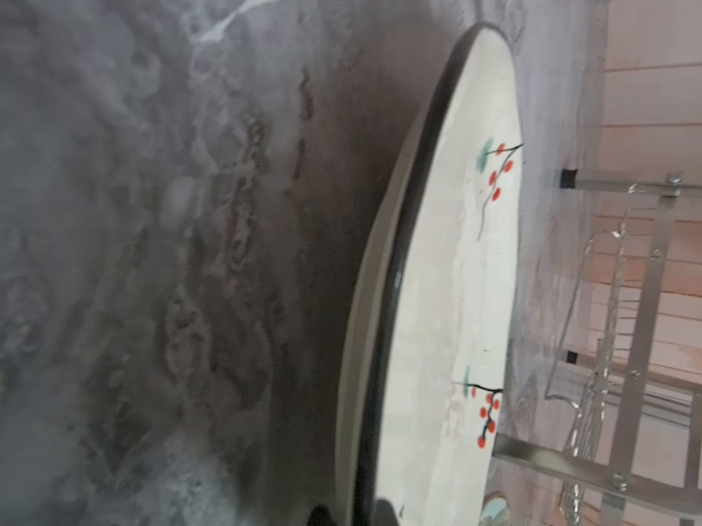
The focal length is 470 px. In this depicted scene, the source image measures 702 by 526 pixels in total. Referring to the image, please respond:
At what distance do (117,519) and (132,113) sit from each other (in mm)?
71

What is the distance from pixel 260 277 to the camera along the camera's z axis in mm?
112

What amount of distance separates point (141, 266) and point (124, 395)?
22 mm

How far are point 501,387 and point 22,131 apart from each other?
20.2 centimetres

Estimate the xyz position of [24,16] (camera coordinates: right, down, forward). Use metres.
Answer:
(-0.046, -0.033, 0.066)

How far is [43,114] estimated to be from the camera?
0.070 m

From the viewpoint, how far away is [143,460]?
0.304 feet

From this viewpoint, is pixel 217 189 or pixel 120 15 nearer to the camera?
pixel 120 15

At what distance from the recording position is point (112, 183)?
0.080 m

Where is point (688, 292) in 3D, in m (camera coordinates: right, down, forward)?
(0.500, 0.041, 0.697)

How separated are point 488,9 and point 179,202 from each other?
0.177 metres

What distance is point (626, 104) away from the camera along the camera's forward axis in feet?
1.781

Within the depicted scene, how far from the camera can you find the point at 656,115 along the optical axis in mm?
539

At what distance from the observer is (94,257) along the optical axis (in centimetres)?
7.9

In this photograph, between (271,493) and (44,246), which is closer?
(44,246)

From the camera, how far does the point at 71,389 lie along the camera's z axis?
79 mm

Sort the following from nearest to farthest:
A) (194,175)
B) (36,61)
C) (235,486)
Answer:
(36,61) < (194,175) < (235,486)

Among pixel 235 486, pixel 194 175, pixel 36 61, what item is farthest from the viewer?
pixel 235 486

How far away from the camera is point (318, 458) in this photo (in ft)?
0.470

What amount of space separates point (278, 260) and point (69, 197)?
0.164ft

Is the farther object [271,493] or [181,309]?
[271,493]

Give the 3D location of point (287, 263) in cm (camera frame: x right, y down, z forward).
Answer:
(-1.6, 0.0, 11.9)

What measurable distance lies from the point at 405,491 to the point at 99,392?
0.093 m
